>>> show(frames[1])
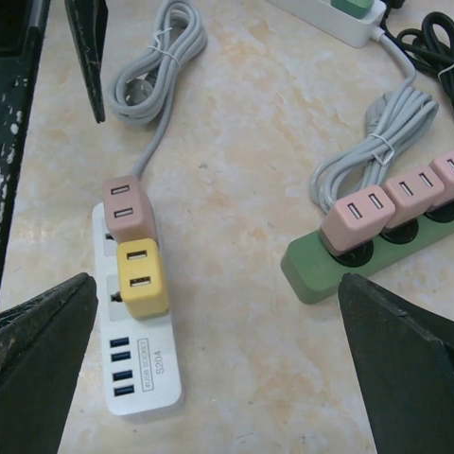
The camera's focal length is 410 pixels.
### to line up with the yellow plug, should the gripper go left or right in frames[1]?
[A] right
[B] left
B

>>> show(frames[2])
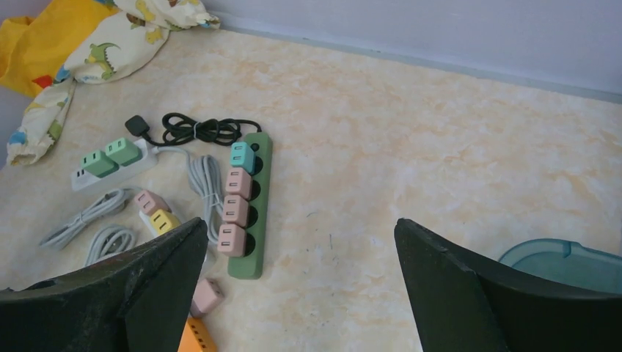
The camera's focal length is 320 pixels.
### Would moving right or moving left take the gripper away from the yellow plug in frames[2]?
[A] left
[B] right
B

